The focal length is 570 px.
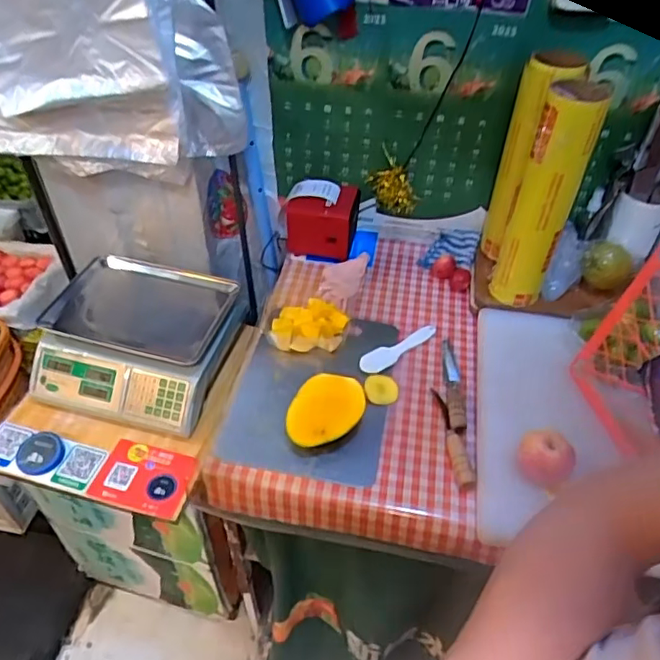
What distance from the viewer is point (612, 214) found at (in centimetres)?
103.0

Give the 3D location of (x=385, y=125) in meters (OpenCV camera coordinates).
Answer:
(0.100, -0.373, 1.039)

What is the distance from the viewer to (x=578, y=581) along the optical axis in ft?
1.377

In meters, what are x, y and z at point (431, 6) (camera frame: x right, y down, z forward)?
(0.151, -0.481, 0.850)

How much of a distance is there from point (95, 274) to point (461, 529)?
92.1 centimetres

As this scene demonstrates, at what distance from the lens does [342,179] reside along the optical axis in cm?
113.6

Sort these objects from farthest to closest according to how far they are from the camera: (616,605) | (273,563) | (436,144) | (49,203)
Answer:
(49,203)
(436,144)
(273,563)
(616,605)

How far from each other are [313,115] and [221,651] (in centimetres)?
120.8

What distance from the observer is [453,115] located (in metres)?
1.013

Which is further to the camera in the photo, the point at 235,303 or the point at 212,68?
the point at 235,303

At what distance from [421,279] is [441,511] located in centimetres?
48.7

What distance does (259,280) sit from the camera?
140.2 cm

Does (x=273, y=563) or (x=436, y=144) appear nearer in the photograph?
(x=273, y=563)

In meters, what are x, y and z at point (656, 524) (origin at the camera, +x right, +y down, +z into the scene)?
(0.231, 0.137, 0.404)

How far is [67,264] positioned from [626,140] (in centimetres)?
119.1

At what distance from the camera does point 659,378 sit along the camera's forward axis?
733 mm

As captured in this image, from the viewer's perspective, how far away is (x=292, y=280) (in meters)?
1.108

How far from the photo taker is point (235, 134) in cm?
95.9

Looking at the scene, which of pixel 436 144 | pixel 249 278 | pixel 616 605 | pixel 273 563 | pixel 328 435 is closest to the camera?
pixel 616 605

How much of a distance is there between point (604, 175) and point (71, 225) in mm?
1050

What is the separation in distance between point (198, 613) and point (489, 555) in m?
0.894

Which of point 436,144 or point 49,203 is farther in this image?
point 49,203

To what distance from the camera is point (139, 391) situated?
104.4cm
